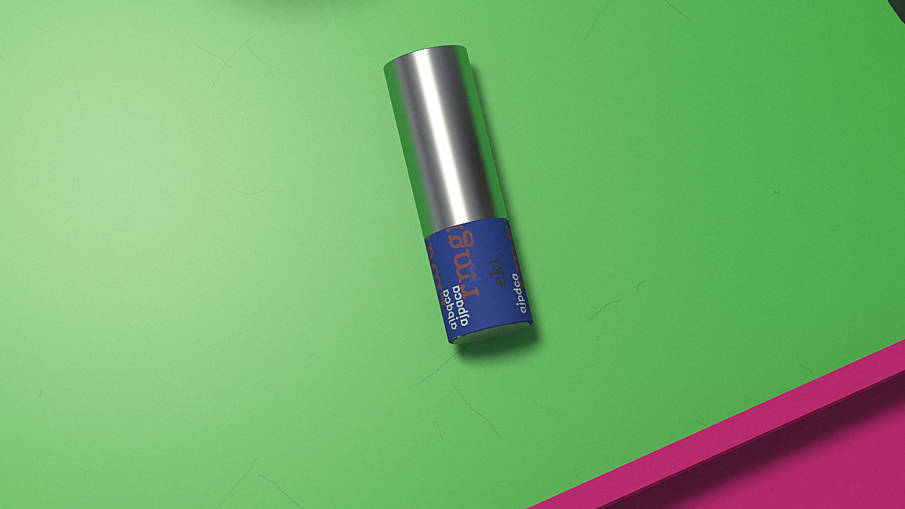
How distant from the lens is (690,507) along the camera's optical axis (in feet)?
2.059

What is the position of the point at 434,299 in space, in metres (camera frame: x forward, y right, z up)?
(0.638, -0.004, -0.011)

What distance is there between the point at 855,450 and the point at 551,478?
74mm

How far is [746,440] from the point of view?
60.9 centimetres

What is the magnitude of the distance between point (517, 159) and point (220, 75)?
0.077m

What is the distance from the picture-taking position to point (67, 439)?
63.3 centimetres

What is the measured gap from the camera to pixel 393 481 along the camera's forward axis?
2.071 feet

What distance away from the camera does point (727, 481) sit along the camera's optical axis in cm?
62.9

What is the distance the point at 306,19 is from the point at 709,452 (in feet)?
0.487

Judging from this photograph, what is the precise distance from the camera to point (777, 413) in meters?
0.610

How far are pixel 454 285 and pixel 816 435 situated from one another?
0.096 metres

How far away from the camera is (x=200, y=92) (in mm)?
647

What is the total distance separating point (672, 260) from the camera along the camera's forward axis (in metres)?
0.640

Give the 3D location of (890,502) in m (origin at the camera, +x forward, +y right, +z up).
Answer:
(0.628, 0.106, -0.060)
